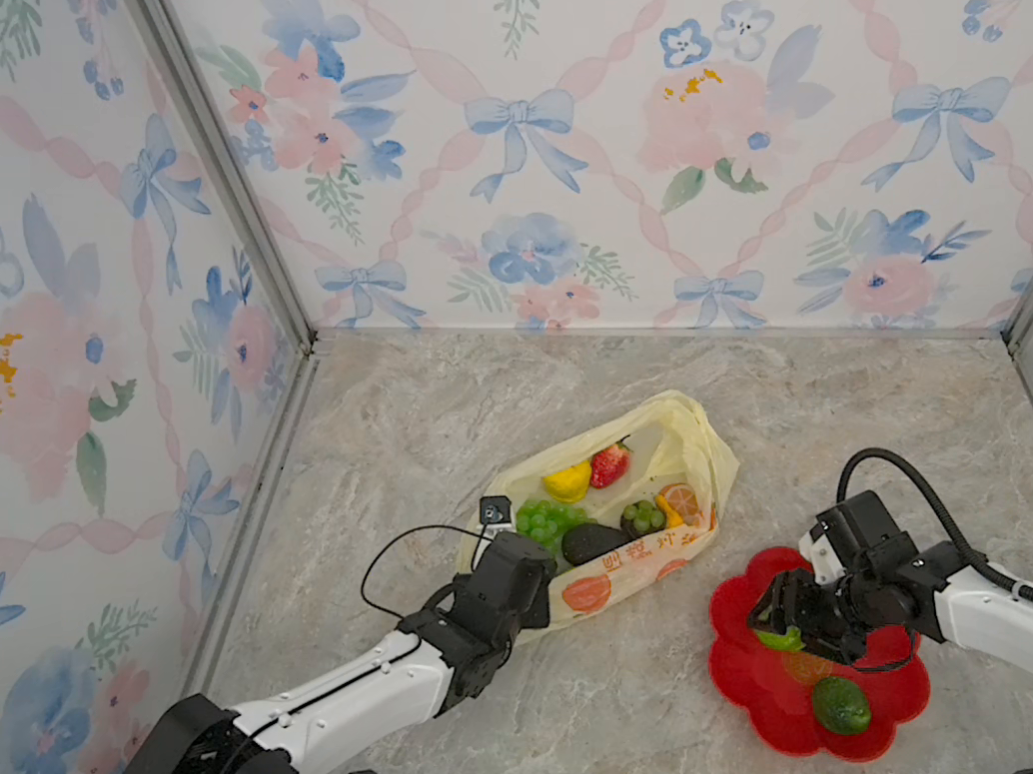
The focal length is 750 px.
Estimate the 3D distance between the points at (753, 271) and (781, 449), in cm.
29.2
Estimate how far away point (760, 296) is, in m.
1.215
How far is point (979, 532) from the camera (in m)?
1.001
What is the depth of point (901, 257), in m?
1.155
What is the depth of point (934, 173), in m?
1.040
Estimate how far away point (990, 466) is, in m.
1.058
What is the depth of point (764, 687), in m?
0.871
